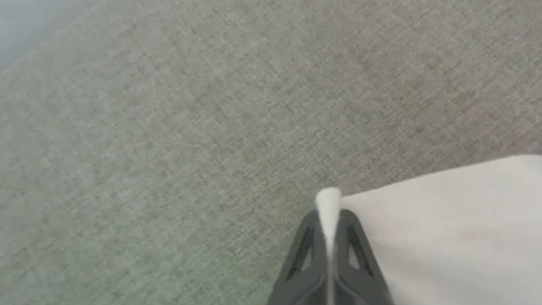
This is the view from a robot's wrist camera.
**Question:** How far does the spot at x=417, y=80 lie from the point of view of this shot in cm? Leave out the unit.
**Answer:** 10.9

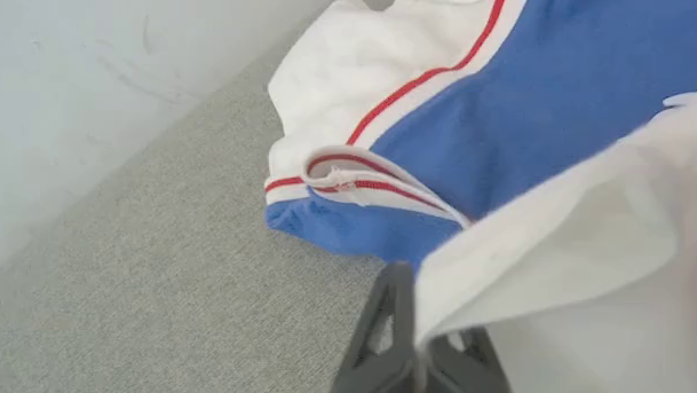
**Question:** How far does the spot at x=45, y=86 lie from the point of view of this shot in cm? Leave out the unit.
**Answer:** 47.9

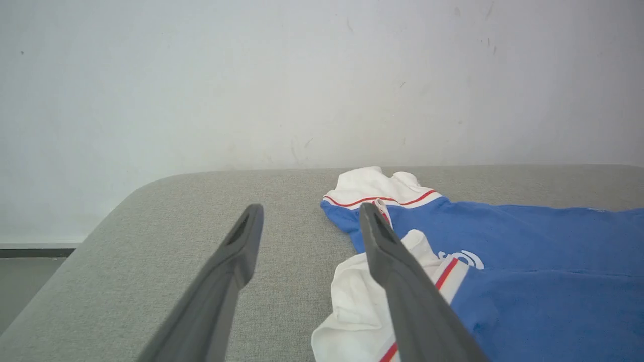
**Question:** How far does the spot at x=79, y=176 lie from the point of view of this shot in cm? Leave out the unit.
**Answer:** 61.6

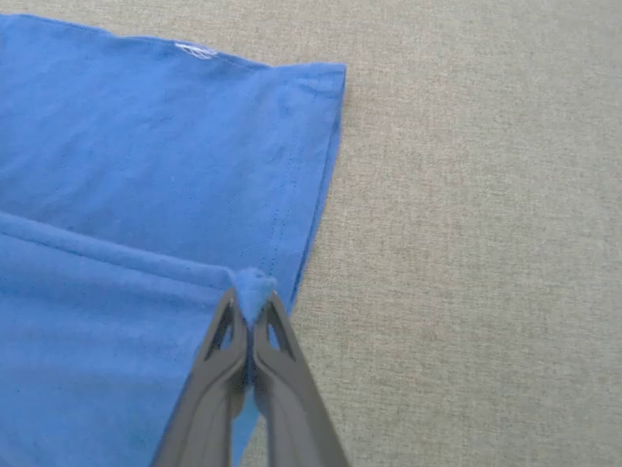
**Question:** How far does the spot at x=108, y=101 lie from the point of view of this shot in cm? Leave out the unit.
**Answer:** 20.8

